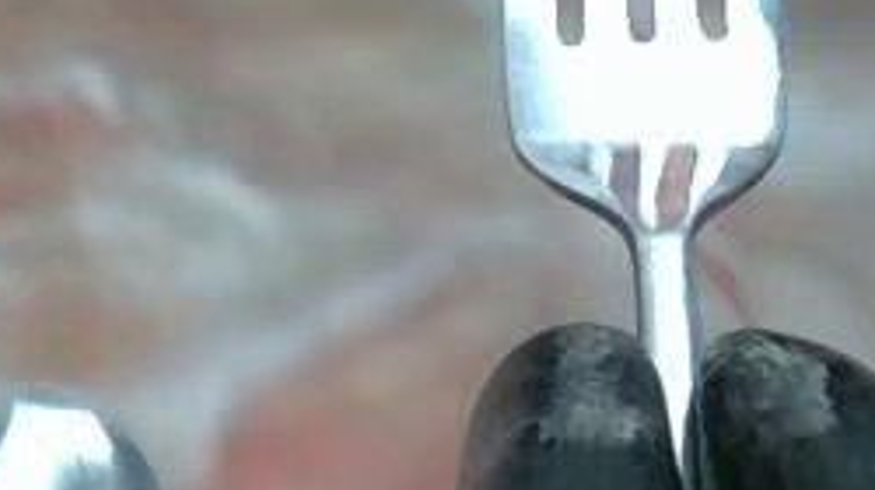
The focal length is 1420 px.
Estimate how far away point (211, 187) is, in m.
0.278
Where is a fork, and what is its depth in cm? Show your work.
Position in the image: (652, 131)
Opposite edges: (505, 54), (778, 54)
Size in pixels = 778 - 505 = 273 px
Physical size ~ 2.3 cm
Distance from the camera = focal length * physical size / size in pixels = 1420 * 2.3 / 273 = 12.0 cm
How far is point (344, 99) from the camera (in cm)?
30.8
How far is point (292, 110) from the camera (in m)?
0.303
